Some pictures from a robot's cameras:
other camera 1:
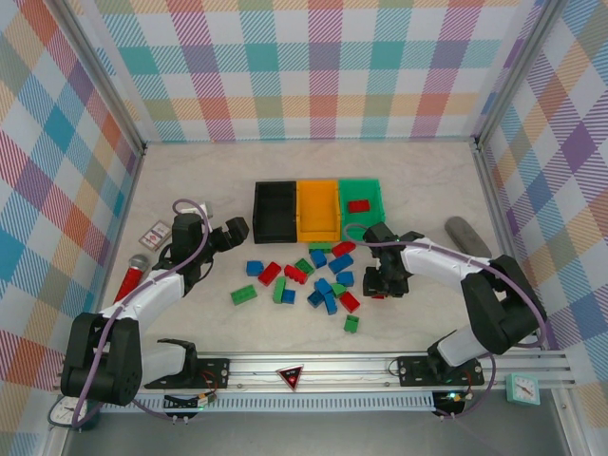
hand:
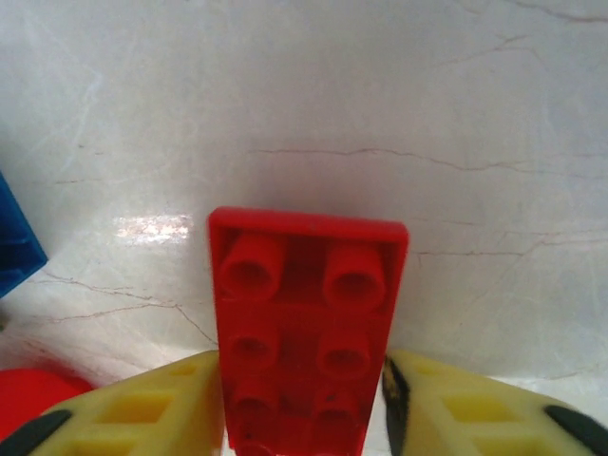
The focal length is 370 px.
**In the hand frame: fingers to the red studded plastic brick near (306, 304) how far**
Approx. 0.032 m.

